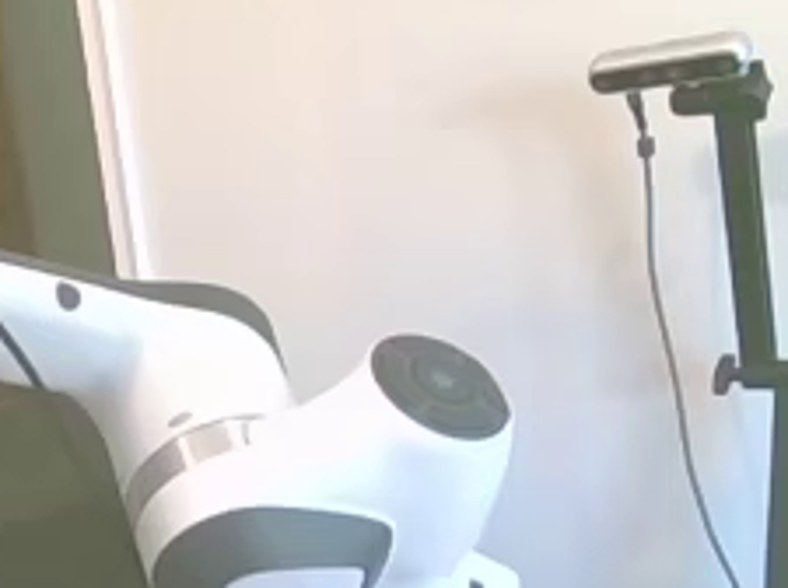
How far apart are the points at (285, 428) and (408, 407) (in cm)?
5.5
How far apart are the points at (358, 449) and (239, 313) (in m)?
0.12
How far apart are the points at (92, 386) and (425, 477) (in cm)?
17.0
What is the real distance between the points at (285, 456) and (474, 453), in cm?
8.4
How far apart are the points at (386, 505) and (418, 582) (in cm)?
6.7
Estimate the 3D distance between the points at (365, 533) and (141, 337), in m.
0.14
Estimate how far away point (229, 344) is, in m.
0.65
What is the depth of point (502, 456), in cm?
62.0
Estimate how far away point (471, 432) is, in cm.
59.7
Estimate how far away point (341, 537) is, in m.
0.60
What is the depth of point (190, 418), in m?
0.62
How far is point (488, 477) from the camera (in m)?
0.62
